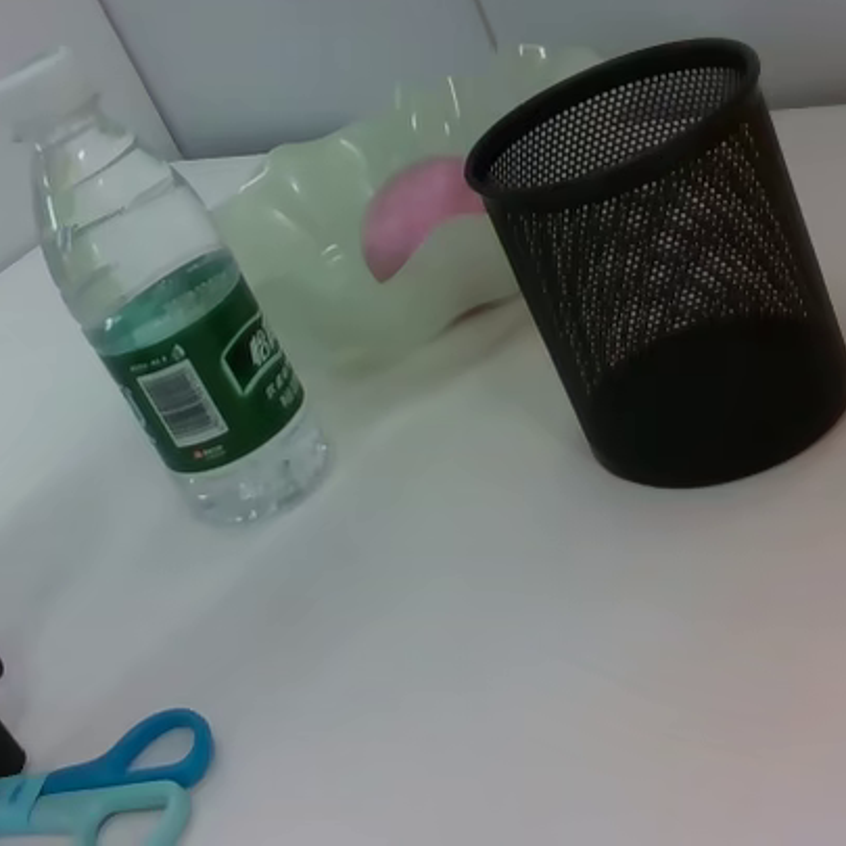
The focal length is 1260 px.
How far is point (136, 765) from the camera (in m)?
0.375
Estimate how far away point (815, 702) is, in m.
0.285
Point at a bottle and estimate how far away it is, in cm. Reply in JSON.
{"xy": [178, 335], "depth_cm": 42.7}
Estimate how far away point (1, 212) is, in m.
0.956
